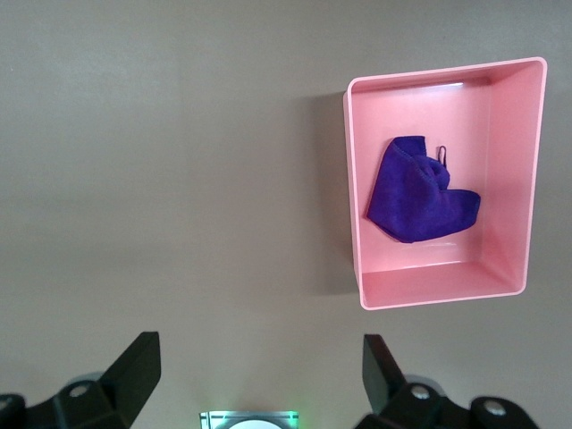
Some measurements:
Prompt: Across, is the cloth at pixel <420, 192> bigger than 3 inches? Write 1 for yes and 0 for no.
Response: 1

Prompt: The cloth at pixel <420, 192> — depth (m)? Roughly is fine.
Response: The camera is 0.52 meters from the cloth at pixel <420, 192>.

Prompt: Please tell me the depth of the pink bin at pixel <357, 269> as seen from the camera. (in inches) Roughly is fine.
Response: Roughly 20 inches from the viewpoint.

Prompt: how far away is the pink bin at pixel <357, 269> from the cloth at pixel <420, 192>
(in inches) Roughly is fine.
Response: The distance is about 6 inches.

